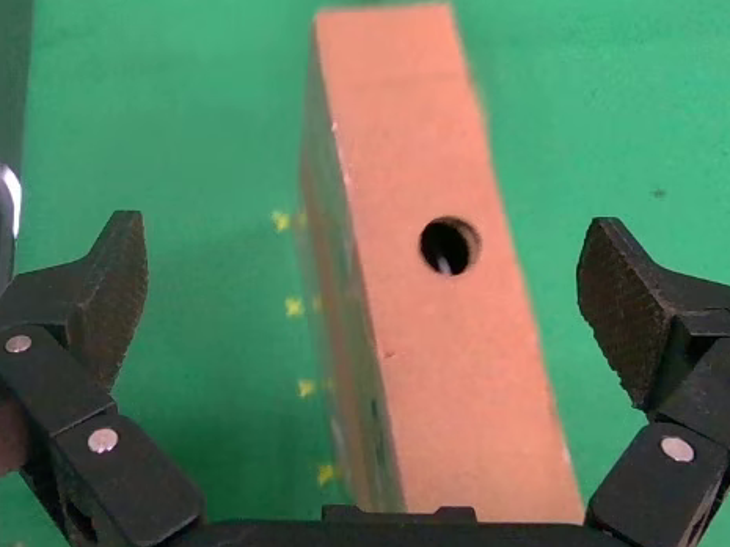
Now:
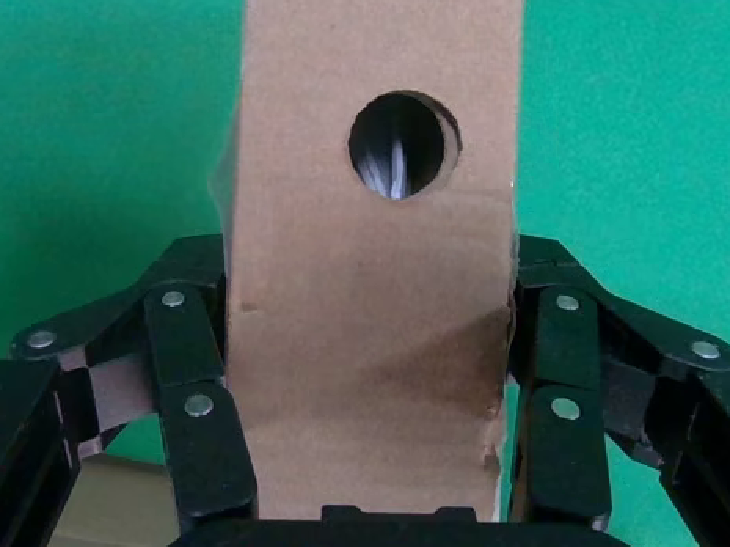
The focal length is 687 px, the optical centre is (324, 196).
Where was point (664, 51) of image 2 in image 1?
[568, 175]
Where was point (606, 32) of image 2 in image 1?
[521, 174]
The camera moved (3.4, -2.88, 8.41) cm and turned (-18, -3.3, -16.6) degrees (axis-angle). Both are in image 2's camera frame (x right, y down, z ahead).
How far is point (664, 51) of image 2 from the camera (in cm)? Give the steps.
Match in image 1: (568, 175)
Lens distortion: small
With the camera's turn undone = (568, 175) rotated by (18, 3.3, 16.6) degrees = (653, 34)
Disparity in y = 34 − 51 = -17 px
Pixels from centre = 34 − 196 = -162 px
Depth = (focal length × move down − pixels from centre × move ahead) / disparity = (687 × (-2.88) − (-162) × 8.41) / (-17) = (-1978.56 − (-1362.42)) / (-17) = -616.14 / (-17) = 36.2 cm
